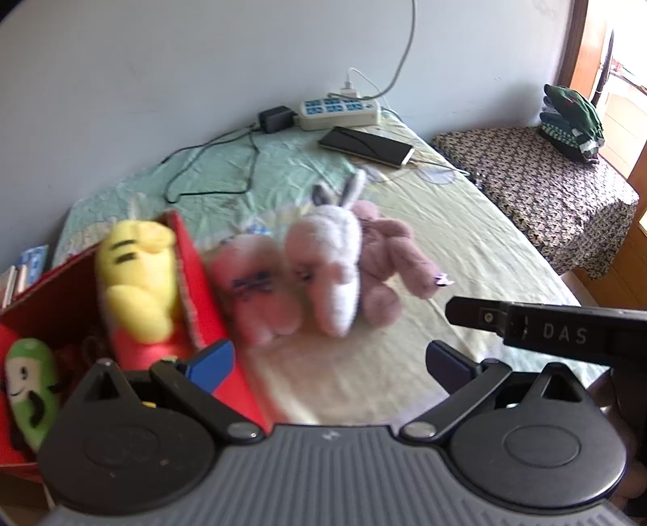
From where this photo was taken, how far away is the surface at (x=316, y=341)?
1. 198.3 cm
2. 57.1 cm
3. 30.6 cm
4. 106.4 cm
3

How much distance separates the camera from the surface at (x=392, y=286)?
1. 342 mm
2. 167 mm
1

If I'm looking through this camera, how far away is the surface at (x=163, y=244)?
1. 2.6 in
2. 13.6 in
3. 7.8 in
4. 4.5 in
3

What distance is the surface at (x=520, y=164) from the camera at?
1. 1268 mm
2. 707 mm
2

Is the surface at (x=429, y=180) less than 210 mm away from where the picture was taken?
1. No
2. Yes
1

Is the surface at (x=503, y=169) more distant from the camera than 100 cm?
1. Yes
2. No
2

